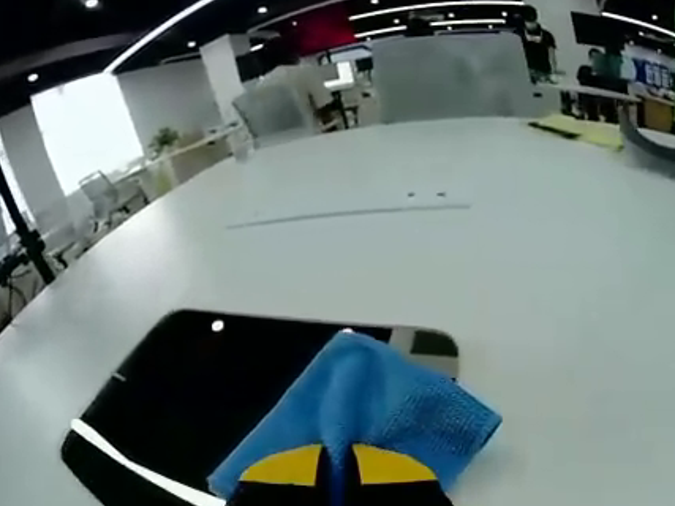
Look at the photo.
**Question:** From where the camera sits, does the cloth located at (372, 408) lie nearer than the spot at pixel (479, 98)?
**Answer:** yep

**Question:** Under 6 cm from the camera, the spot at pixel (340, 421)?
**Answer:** nope

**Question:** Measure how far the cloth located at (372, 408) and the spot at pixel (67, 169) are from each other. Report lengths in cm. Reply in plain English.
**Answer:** Taking depth into account, the cloth located at (372, 408) and the spot at pixel (67, 169) are 511.9 cm apart.

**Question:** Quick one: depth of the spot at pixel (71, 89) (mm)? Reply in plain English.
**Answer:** The depth of the spot at pixel (71, 89) is 3309 mm.

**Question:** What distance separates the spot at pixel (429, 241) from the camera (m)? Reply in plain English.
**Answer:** The spot at pixel (429, 241) appears at a camera distance of 0.271 m.

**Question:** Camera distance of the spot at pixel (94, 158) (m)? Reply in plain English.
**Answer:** The estimated depth of the spot at pixel (94, 158) from the camera is 3.747 m.

